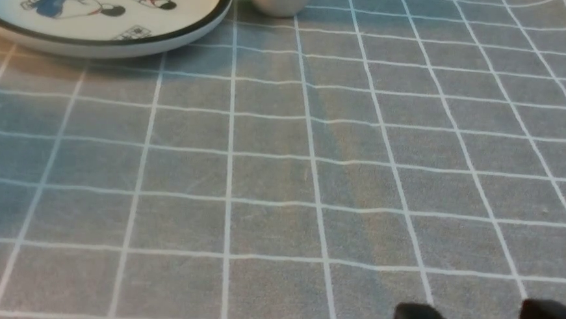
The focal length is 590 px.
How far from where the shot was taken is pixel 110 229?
287mm

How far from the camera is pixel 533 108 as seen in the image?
426mm

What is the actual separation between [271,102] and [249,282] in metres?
0.148

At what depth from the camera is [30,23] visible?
40.8cm

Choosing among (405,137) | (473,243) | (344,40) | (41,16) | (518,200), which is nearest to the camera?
(473,243)

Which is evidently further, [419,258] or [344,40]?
[344,40]

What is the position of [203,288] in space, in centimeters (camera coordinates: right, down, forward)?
(-3.6, 5.9, 26.8)

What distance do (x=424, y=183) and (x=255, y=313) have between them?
139 mm

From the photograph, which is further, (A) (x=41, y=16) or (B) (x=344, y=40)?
(B) (x=344, y=40)

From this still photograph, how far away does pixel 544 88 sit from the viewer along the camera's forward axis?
449 millimetres

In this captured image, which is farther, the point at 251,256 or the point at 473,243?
the point at 473,243

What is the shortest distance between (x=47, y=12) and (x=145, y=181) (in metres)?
0.183

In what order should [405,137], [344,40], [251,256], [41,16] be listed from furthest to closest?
[344,40], [41,16], [405,137], [251,256]

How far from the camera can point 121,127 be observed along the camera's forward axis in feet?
1.140

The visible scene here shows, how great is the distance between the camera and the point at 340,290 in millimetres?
278

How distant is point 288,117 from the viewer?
378mm

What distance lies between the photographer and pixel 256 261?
284 mm

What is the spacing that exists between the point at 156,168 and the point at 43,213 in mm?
64

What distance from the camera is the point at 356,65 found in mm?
437

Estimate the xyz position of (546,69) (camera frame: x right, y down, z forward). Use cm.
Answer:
(20.3, -6.9, 47.0)

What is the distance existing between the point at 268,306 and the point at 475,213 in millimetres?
139

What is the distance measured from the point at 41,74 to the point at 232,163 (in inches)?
5.59

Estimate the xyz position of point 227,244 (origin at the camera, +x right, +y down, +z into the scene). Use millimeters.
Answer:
(-27, 42, 290)
